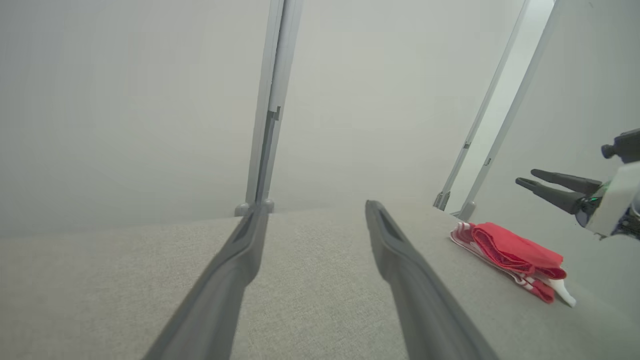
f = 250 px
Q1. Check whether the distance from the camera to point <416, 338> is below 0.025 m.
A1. No.

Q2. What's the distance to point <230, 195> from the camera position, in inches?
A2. Around 24.5 in.

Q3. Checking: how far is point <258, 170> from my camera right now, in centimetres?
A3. Around 64.0 cm.

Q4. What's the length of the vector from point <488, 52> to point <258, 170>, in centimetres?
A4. Around 98.2 cm.

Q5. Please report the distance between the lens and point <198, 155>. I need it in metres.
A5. Around 0.535 m.

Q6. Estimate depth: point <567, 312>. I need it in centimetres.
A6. Around 31.0 cm.

